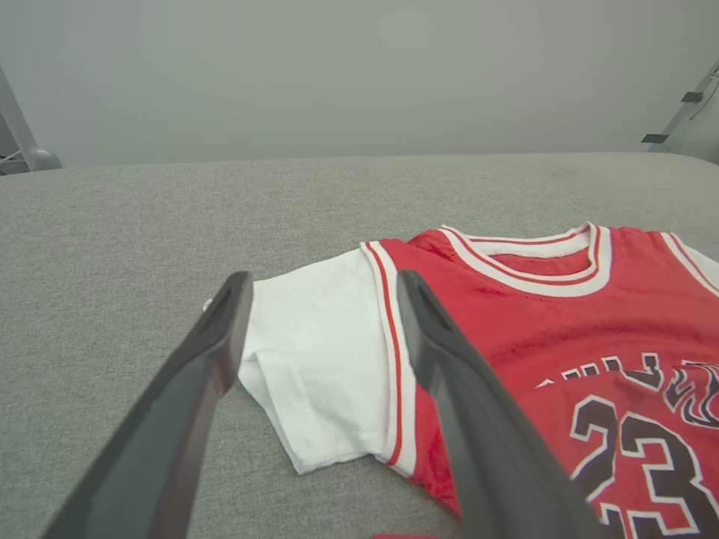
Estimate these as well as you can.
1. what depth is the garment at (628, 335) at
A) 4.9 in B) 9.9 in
B
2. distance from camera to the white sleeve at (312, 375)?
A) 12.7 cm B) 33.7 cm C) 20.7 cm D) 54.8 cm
C
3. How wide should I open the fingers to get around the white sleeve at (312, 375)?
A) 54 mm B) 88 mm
B
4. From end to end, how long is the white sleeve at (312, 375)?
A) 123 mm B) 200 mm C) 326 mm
A
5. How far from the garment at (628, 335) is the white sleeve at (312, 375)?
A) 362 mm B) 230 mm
B
